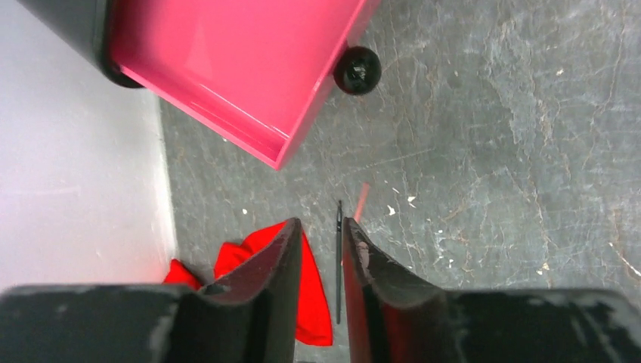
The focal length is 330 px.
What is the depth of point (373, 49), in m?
0.309
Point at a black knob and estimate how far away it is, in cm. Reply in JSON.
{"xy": [357, 72], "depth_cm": 19.9}
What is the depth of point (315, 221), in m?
0.389
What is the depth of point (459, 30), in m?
0.272
